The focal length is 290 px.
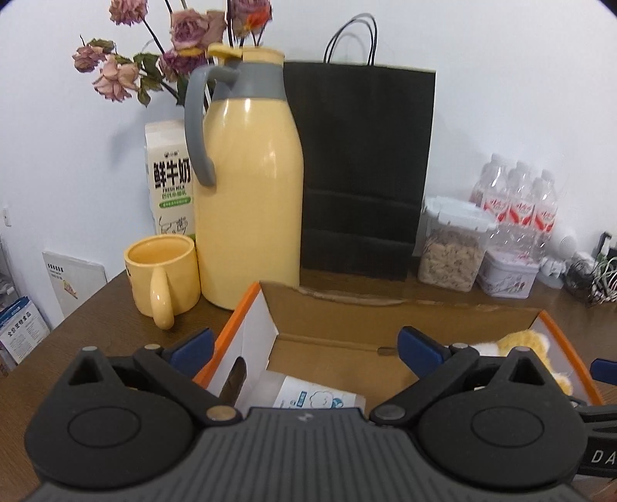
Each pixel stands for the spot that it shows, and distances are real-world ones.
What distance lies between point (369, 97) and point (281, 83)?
138 millimetres

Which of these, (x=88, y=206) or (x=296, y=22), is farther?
(x=88, y=206)

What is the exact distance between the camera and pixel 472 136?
43.4 cm

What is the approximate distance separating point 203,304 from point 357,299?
20.4 centimetres

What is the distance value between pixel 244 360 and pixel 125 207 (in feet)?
2.000

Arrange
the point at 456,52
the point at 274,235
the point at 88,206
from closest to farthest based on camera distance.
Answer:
the point at 274,235
the point at 456,52
the point at 88,206

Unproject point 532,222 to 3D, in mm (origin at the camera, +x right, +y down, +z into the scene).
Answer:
(432, -69, 423)

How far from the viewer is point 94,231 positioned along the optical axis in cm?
67.8

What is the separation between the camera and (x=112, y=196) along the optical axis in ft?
2.028

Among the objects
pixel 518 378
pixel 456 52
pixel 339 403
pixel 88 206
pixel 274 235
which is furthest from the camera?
pixel 88 206

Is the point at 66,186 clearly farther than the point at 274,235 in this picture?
Yes

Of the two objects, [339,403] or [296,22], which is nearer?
[339,403]

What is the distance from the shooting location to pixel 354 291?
0.416 m

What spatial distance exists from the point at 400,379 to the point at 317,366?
0.085 metres

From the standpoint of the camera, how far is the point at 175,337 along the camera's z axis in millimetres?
298

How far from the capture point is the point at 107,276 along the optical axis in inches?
29.22

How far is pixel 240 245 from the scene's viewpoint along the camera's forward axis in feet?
1.043

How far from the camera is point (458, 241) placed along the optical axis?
1.285 ft

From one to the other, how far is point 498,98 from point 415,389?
56.6 cm

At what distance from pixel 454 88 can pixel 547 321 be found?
41.4 cm

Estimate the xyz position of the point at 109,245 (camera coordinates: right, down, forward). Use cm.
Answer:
(-56.8, -3.7, 68.7)

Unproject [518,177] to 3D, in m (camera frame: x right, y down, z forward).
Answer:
(0.400, -0.153, 0.422)

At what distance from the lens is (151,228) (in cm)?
63.5
